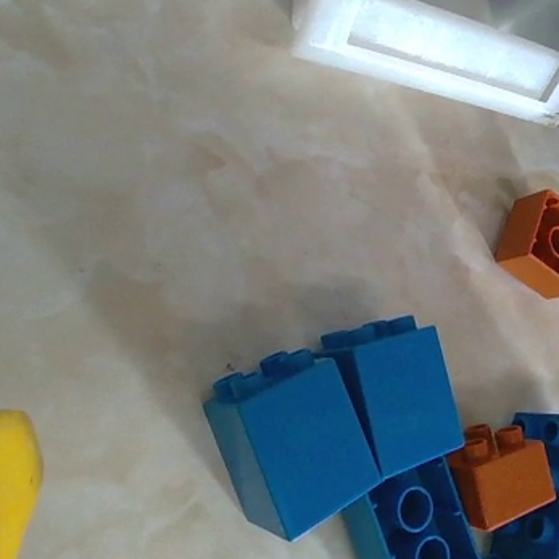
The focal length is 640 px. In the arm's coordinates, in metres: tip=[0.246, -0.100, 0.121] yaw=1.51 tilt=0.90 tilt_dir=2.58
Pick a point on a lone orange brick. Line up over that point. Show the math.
Lone orange brick: at (546, 244)
Spot straight below the gripper: (158, 430)
Offset right in the picture ≈ 0.139 m
Offset up in the picture ≈ 0.069 m
Picture right, in the arm's axes = (cos(yaw), sin(yaw)) = (cos(1.51), sin(1.51)) = (0.061, 0.998)
Picture up, in the arm's axes = (-sin(yaw), cos(yaw)) = (-0.998, 0.061)
Move = offset right × picture right + offset up × picture up = 0.139 × (0.061, 0.998) + 0.069 × (-0.998, 0.061) = (-0.060, 0.143) m
New position = tip + move = (0.246, -0.100) + (-0.060, 0.143) = (0.186, 0.043) m
Distance to move = √((-0.060)² + 0.143²) = 0.155 m
Already lined up (within 0.02 m)? 0.155 ≥ 0.02, so no
